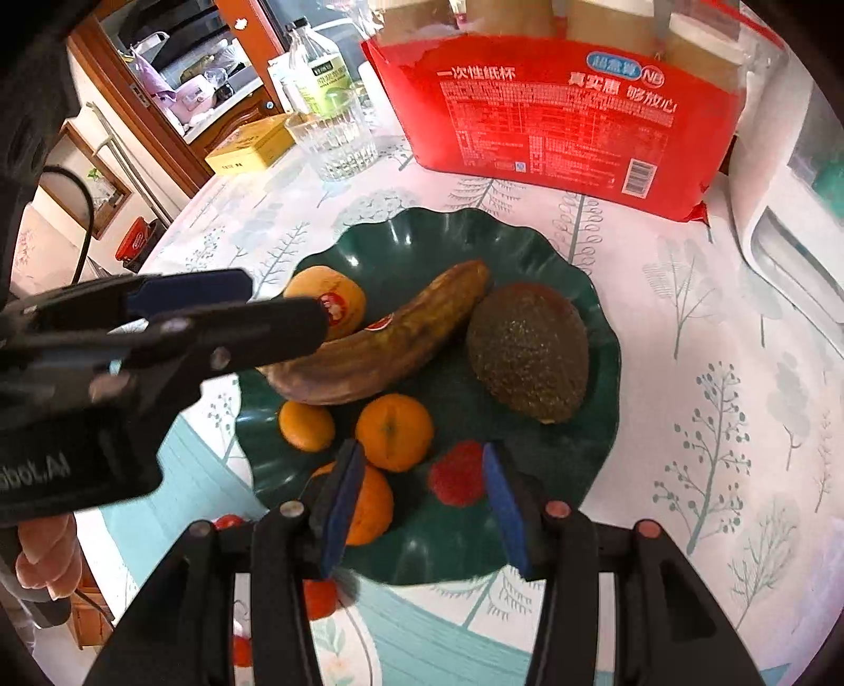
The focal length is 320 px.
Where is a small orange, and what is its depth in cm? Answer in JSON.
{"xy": [394, 429], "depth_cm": 15.2}
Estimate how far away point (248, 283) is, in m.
0.129
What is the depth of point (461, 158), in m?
0.244
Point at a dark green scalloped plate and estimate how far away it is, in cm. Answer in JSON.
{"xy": [432, 541], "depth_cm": 15.1}
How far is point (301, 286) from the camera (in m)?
0.184
